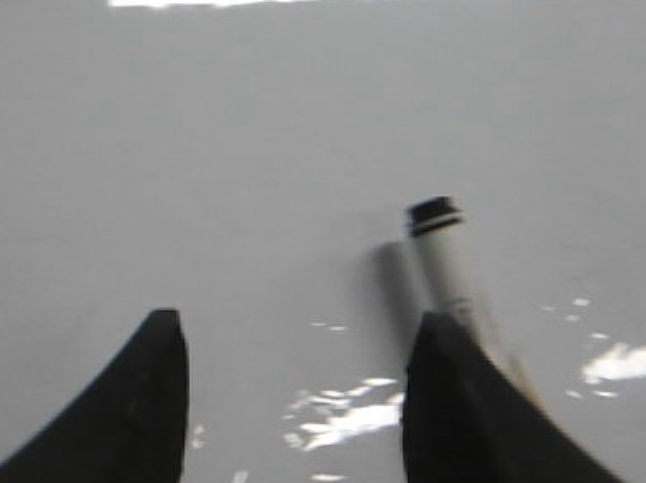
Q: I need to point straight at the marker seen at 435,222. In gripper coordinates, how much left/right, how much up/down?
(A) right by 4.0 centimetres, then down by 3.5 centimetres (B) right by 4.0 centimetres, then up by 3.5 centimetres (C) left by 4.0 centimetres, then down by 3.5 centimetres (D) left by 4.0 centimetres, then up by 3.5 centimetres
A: A
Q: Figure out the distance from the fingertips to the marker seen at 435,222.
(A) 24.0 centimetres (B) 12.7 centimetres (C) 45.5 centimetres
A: B
